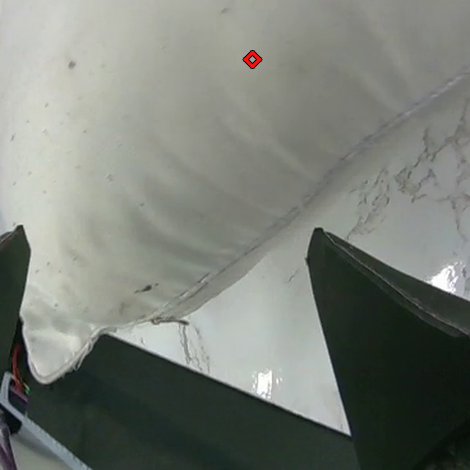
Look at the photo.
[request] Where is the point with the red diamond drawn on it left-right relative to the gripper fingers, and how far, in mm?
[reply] 26 millimeters to the right
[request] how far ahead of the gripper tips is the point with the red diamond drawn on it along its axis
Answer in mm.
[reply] 40 millimeters
